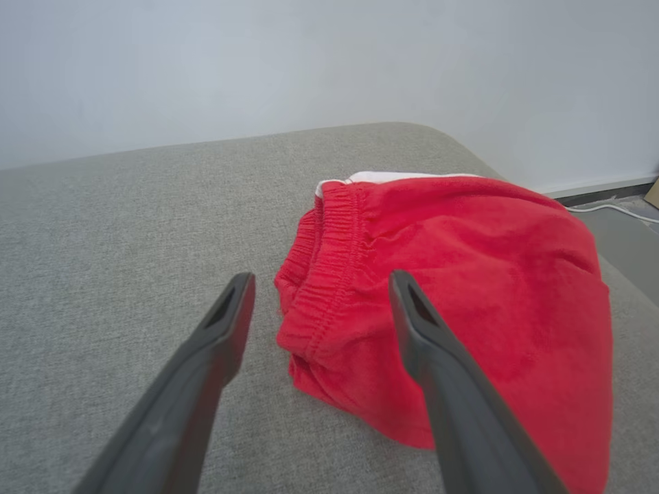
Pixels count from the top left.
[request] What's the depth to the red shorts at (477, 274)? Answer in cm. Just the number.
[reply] 14.8
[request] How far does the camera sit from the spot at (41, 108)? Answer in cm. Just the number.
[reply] 43.4
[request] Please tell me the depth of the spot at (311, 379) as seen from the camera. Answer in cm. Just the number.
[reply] 14.7
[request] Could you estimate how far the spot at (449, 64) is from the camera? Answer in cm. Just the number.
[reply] 54.5
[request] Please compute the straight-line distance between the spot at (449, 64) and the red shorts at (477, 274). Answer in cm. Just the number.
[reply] 52.3
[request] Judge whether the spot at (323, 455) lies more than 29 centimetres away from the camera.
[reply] nope
